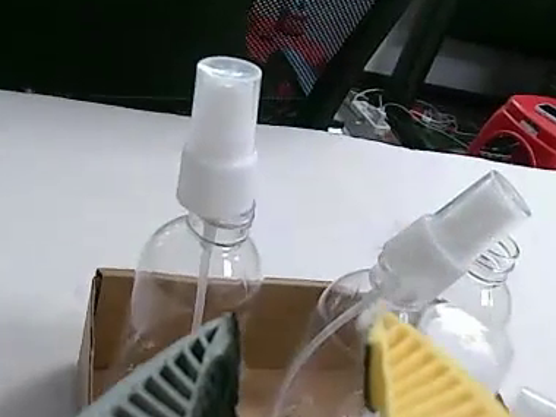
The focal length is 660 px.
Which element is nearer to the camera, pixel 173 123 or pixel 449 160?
pixel 173 123

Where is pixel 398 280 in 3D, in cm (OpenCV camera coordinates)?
(3.6, 2.1, 19.6)

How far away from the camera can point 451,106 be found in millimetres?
2572

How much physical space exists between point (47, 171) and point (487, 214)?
0.26 meters

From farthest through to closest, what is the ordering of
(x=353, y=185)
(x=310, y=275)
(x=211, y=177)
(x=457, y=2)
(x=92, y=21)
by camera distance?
(x=457, y=2), (x=92, y=21), (x=353, y=185), (x=310, y=275), (x=211, y=177)

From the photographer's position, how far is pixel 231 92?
0.17m

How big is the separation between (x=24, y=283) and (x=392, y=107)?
2.23 m

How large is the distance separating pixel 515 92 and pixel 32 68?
87.28 inches

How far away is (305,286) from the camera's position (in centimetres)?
28.6

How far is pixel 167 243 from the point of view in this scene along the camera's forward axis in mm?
197

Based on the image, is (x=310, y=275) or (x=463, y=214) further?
(x=310, y=275)

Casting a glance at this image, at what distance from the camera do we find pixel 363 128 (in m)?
2.22

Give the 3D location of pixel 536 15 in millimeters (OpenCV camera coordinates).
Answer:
(906, -678, 2296)

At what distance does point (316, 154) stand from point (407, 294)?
12.04 inches

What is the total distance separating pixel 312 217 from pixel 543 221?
206mm

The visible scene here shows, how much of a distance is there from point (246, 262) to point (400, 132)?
213.9 cm

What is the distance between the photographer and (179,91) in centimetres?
66.9

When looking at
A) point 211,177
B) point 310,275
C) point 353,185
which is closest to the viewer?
point 211,177

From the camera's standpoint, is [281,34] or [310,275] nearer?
[310,275]

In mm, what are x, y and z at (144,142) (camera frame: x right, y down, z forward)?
(-84, -42, 418)

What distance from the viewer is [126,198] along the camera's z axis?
0.36 m

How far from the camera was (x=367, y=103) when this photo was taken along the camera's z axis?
2382 millimetres

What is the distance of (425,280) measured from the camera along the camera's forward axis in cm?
19.2
